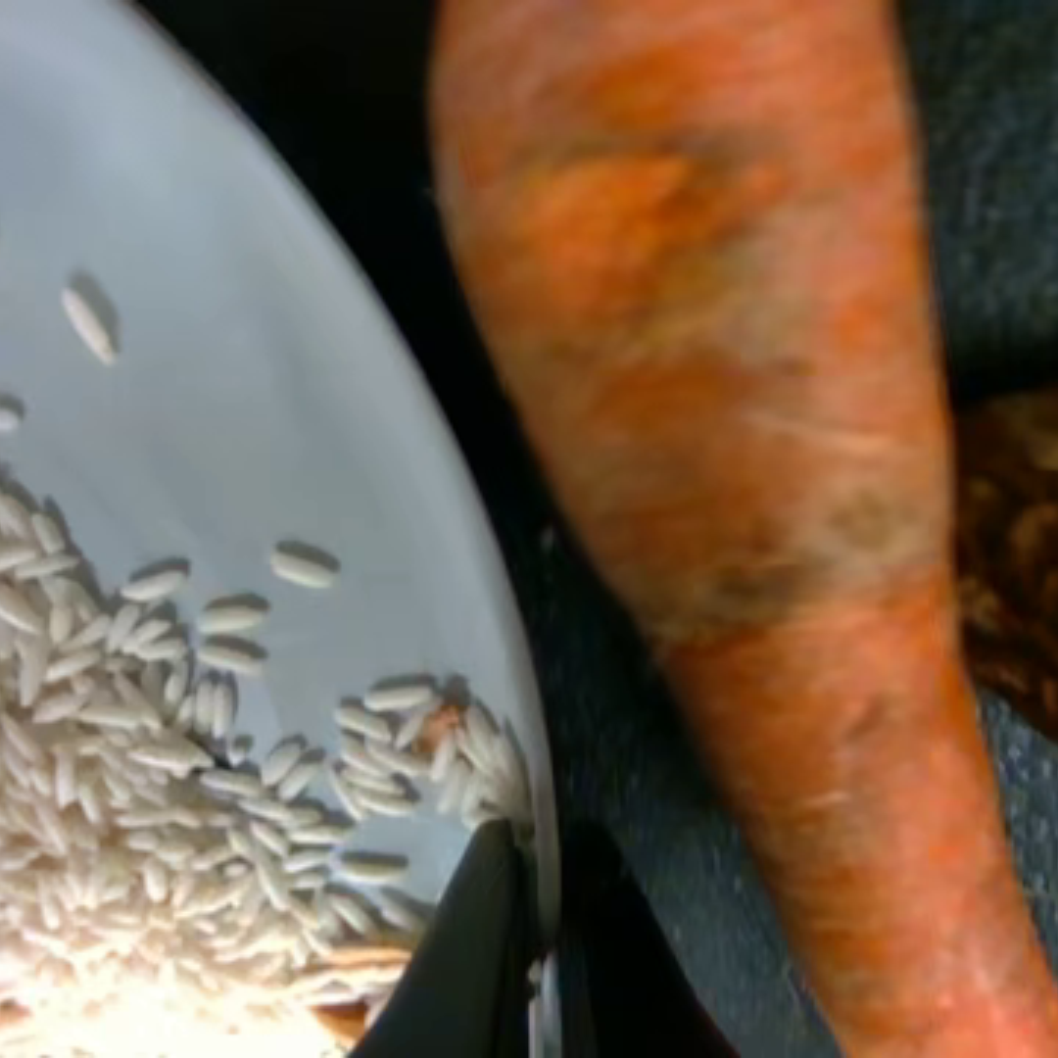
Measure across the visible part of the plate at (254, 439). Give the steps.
True span ~ 3.7 cm
Edge pixels: (47, 496), (322, 222)
Span in pixels = sqrt((322 - 47)**2 + (496 - 222)**2) = 388 px
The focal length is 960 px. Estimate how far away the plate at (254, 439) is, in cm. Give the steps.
Distance = focal length * true span / span in pixels = 960 * 3.7 / 388 = 9.2 cm
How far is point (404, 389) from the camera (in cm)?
8.7
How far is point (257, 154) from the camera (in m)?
0.082
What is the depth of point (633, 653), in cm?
9.5
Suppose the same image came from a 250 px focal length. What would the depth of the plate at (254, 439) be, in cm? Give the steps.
Distance = focal length * true span / span in pixels = 250 * 3.7 / 388 = 2.4 cm
